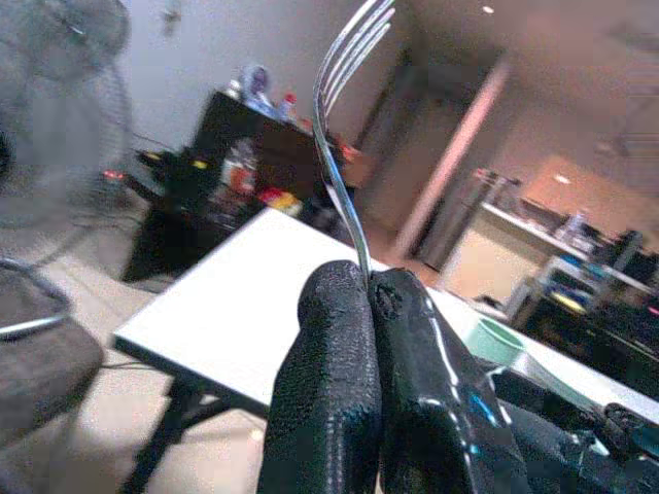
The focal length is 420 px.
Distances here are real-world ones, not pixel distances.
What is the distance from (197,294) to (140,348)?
0.101m

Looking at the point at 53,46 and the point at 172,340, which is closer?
the point at 172,340

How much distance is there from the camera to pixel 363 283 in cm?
8.6

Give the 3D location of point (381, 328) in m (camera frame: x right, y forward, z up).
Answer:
(0.008, 0.072, -0.014)

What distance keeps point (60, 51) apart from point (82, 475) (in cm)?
77.8

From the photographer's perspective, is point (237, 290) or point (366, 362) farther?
point (237, 290)

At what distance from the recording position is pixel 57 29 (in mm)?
535

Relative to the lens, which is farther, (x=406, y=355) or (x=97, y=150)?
(x=97, y=150)

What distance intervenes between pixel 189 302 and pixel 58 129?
13.95 inches

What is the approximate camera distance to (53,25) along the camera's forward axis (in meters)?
0.530

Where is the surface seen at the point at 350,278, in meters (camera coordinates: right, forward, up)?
(0.004, 0.085, -0.006)

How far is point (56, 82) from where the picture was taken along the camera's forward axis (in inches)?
21.92

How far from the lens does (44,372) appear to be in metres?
0.635

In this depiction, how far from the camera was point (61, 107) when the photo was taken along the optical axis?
57.5cm

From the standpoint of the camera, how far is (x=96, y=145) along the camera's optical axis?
0.639 m

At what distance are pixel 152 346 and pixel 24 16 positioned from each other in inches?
17.61

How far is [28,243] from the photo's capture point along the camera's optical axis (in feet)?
2.143
